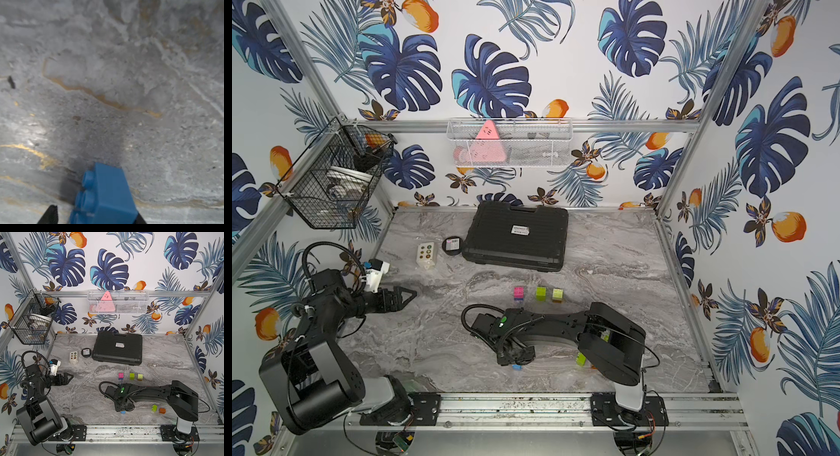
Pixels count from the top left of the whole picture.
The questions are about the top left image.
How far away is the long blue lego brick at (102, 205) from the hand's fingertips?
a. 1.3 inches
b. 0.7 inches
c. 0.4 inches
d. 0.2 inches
a. 1.3 inches
